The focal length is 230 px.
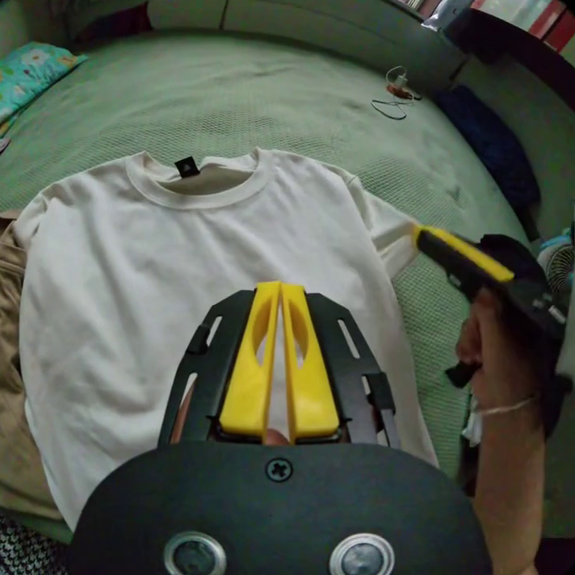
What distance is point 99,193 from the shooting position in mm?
248

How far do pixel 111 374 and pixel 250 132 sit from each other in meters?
0.459

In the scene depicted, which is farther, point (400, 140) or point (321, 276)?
point (400, 140)

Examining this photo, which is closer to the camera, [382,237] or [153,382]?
[153,382]

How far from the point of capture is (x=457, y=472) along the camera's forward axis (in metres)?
0.256

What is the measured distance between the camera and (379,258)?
13.19 inches

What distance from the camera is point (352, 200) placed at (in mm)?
363

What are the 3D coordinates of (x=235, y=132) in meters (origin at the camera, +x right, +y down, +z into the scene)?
(-0.098, -0.297, 0.375)

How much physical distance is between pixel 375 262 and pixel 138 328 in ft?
1.086

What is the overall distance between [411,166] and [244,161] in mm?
428

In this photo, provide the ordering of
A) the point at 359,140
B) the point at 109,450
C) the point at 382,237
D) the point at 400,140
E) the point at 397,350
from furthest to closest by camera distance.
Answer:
the point at 400,140 → the point at 359,140 → the point at 382,237 → the point at 397,350 → the point at 109,450

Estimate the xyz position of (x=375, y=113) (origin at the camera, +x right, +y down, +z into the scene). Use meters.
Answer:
(0.289, -0.572, 0.591)

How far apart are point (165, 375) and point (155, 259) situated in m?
0.139

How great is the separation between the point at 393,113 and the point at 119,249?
0.929m

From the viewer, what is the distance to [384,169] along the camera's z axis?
0.441 metres

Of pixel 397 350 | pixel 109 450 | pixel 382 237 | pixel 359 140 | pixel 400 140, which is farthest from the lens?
pixel 400 140

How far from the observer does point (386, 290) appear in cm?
31.9

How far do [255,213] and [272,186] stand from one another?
0.196 feet

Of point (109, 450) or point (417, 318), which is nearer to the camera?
point (109, 450)

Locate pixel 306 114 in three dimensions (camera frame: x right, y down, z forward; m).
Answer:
(0.047, -0.424, 0.466)

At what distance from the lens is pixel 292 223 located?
32.2cm

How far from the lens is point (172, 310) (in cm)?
24.5

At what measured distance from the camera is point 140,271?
0.797ft
